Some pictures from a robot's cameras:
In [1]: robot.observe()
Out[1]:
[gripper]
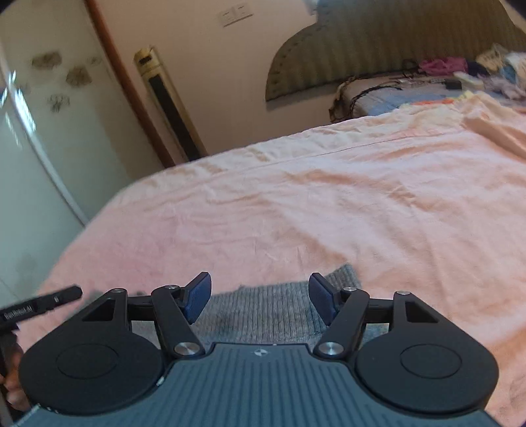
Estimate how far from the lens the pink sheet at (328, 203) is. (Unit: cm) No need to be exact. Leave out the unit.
30
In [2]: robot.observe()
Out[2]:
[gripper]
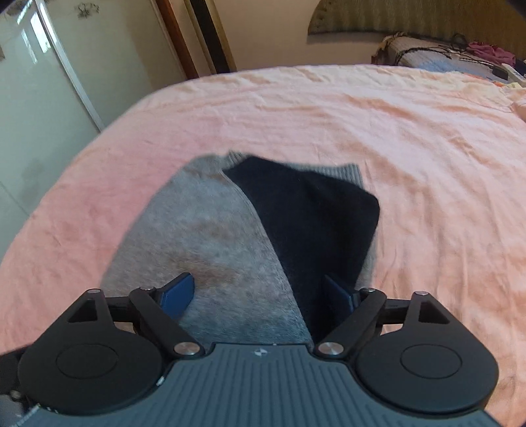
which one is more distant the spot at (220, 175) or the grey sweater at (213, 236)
spot at (220, 175)
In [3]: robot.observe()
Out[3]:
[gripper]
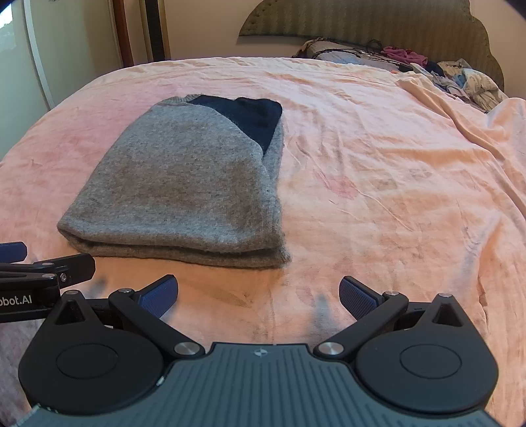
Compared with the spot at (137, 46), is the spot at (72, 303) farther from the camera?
Nope.
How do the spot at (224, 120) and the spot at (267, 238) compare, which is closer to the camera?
spot at (267, 238)
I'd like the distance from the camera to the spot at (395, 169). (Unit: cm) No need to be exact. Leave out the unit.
26
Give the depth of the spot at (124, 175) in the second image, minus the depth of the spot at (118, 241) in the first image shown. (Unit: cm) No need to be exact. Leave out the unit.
-9
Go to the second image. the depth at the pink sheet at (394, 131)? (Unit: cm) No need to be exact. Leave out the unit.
25
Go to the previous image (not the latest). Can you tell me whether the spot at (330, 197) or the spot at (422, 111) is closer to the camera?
spot at (330, 197)
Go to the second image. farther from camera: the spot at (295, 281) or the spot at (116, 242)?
spot at (116, 242)
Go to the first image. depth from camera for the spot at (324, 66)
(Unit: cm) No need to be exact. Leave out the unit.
101
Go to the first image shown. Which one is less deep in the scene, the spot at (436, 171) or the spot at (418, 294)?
spot at (418, 294)
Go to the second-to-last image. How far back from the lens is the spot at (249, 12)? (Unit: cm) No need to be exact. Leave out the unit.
92
